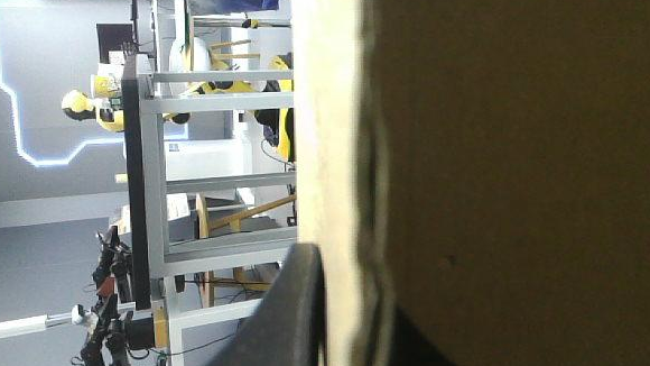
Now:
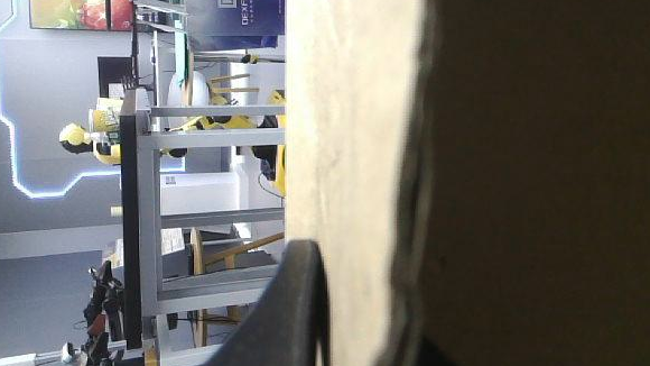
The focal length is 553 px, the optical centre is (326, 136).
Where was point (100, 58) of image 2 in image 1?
[99, 25]
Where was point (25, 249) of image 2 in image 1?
[32, 216]
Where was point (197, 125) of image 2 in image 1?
[199, 91]
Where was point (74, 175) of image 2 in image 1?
[78, 143]
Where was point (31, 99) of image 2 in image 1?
[32, 67]
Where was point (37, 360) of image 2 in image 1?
[48, 322]
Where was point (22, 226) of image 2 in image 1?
[29, 193]
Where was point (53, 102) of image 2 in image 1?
[53, 70]
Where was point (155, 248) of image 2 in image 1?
[161, 213]
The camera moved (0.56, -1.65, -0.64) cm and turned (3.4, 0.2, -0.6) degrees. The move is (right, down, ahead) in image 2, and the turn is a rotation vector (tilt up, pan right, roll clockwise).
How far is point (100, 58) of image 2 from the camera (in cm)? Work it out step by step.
Same point in image 1: (99, 25)
Lens distortion: small
Corrected for the turn = (99, 25) rotated by (-3.4, -0.2, 0.6) degrees = (100, 56)
Disparity in y = 56 − 58 = -2 px, too small to triangulate
Estimated depth ≈ 543.0 cm
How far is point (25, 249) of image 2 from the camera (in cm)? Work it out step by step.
Same point in image 1: (32, 216)
Lens distortion: small
Corrected for the turn = (32, 216) rotated by (-3.4, -0.2, 0.6) degrees = (25, 247)
Disparity in y = 247 − 249 = -2 px, too small to triangulate
Estimated depth ≈ 542.3 cm
